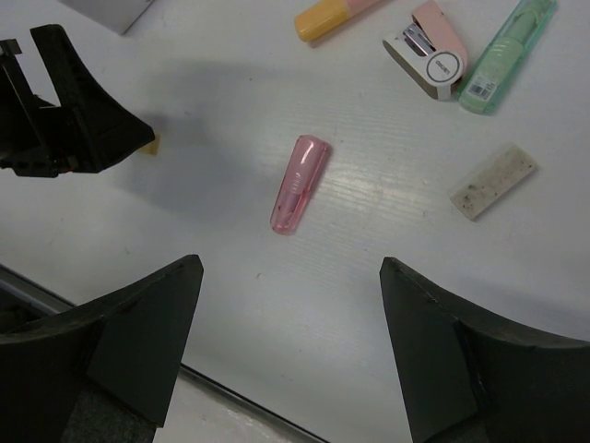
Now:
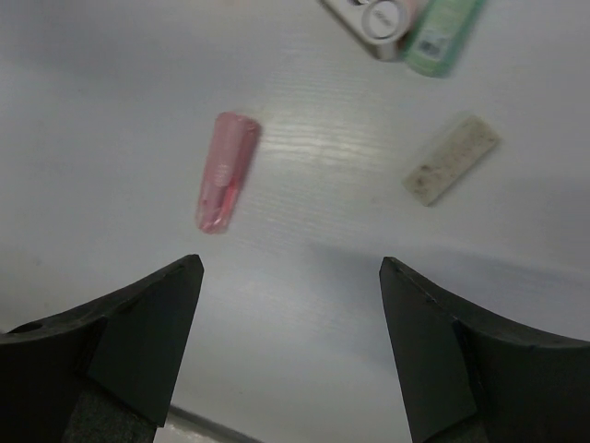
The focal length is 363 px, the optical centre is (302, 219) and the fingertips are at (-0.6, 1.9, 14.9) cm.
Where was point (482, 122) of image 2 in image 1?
[522, 151]
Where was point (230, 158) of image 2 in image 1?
[304, 171]
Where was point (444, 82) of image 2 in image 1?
[491, 119]
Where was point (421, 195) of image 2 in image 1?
[467, 209]
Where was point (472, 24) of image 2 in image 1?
[516, 73]
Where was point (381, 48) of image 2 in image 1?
[439, 90]
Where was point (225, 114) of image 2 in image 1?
[304, 136]
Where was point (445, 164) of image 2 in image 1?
[490, 184]
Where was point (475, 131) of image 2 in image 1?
[516, 158]
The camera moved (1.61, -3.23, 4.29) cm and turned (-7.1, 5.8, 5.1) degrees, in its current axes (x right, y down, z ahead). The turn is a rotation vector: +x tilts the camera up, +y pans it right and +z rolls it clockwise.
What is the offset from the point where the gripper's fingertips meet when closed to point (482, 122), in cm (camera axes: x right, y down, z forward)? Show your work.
Same point in image 1: (522, 151)
Lens distortion: small
With the camera's turn undone = (522, 151) rotated by (7.1, -5.8, -5.1) degrees = (472, 91)
Shift in y = 91 − 122 = -31 px
Pixels from centre = 91 − 219 = -128 px
Depth = (focal length × move down − pixels from centre × move ahead) / shift = (363 × (-3.23) − (-128) × 4.29) / (-31) = (-1172.49 − (-549.12)) / (-31) = -623.37 / (-31) = 20.1 cm
Right of the camera = (x − centre x) × depth / focal length = (482 − 302) × 20.1 / 363 = 10.0 cm
Down from the camera = (y − centre y) × depth / focal length = (122 − 219) × 20.1 / 363 = -5.4 cm
Offset = (right, down, depth) − fingertips = (10.0, -5.4, 20.1) − (-0.6, 1.9, 14.9) = (10.6, -7.3, 5.2) cm
Would the fingertips close on that exact spot? no
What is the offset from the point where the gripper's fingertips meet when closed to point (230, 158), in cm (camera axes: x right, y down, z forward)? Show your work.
Same point in image 1: (304, 171)
Lens distortion: small
With the camera's turn undone = (304, 171) rotated by (7.1, -5.8, -5.1) degrees = (260, 126)
Shift in y = 126 − 158 = -32 px
Pixels from centre = 126 − 219 = -93 px
Depth = (focal length × move down − pixels from centre × move ahead) / shift = (363 × (-3.23) − (-93) × 4.29) / (-32) = (-1172.49 − (-398.97)) / (-32) = -773.52 / (-32) = 24.2 cm
Right of the camera = (x − centre x) × depth / focal length = (230 − 302) × 24.2 / 363 = -4.8 cm
Down from the camera = (y − centre y) × depth / focal length = (158 − 219) × 24.2 / 363 = -4.1 cm
Offset = (right, down, depth) − fingertips = (-4.8, -4.1, 24.2) − (-0.6, 1.9, 14.9) = (-4.2, -6.0, 9.3) cm
Would the fingertips close on that exact spot? no
